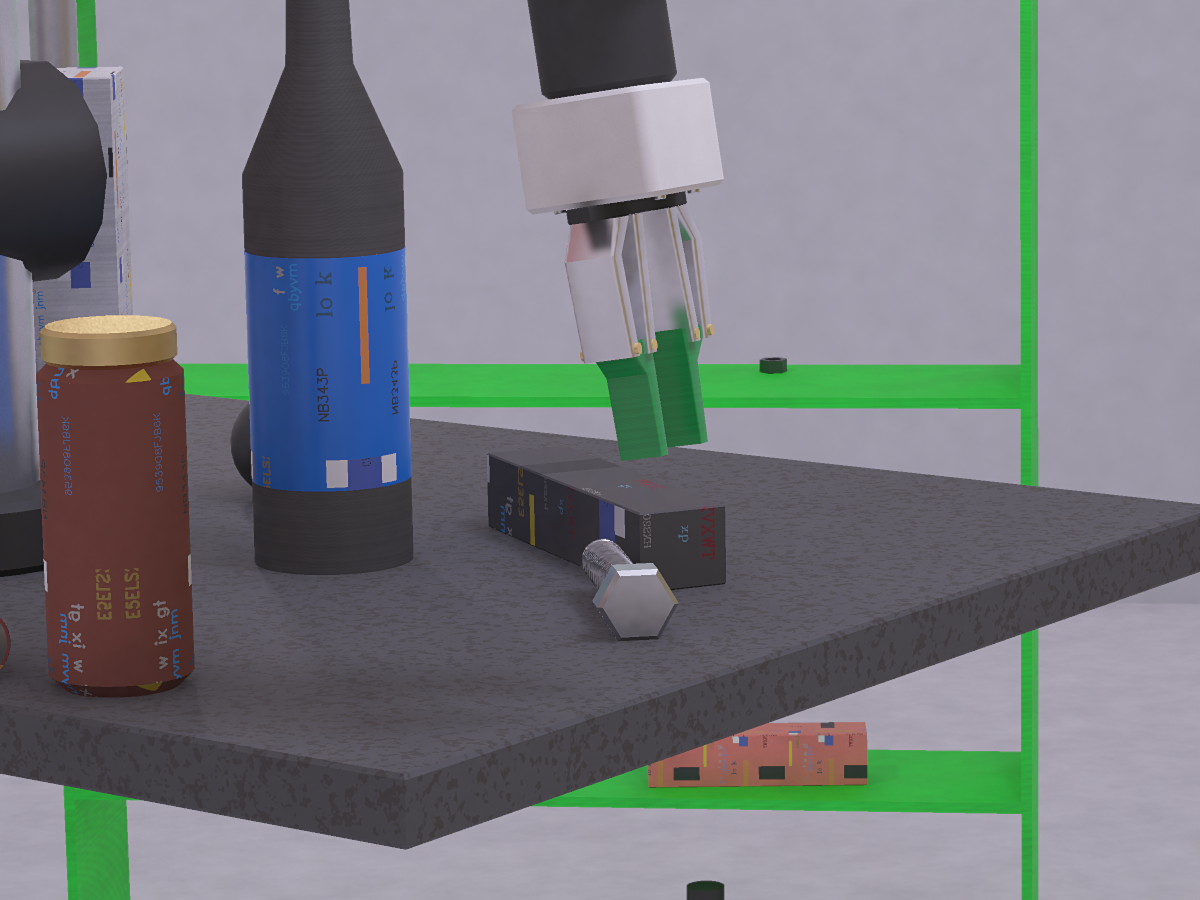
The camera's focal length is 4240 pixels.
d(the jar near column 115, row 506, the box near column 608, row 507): 31 cm
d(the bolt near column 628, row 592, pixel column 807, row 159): 366 cm
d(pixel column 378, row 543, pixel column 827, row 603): 23 cm
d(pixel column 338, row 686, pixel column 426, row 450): 57 cm
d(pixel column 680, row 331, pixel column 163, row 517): 23 cm
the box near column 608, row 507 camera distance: 196 cm
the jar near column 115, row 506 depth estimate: 173 cm
